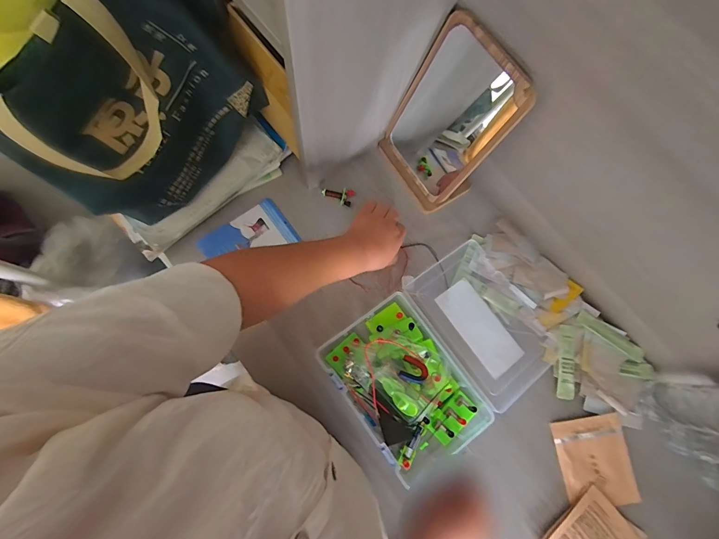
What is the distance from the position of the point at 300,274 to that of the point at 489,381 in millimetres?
333

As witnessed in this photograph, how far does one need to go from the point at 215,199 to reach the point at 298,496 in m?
0.472

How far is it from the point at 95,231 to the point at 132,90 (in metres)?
0.477

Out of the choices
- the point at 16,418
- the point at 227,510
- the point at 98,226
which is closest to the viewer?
the point at 16,418

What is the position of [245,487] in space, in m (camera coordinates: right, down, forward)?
(-0.070, 0.134, 0.223)

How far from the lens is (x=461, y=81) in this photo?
1.990ft

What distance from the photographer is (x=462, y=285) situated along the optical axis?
586 millimetres

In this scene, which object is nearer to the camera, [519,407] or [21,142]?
[21,142]

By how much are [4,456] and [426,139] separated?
0.719 meters

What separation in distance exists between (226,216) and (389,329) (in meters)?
0.326

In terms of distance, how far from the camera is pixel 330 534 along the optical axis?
255 millimetres

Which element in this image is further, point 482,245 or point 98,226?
point 98,226

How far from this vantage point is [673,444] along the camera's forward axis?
56.4cm

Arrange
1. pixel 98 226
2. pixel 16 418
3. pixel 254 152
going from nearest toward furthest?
pixel 16 418
pixel 254 152
pixel 98 226

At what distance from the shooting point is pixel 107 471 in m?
0.180

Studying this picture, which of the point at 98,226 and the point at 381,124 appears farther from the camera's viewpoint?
the point at 98,226

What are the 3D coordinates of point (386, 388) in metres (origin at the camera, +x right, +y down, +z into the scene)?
(0.038, 0.170, 0.519)

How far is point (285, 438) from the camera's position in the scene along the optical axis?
27.0 cm

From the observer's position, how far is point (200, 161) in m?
0.541

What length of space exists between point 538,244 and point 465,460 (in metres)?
0.359

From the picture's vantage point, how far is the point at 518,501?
51.8 centimetres

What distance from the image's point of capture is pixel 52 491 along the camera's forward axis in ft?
0.515

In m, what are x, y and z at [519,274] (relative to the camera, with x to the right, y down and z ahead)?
(0.264, 0.008, 0.596)
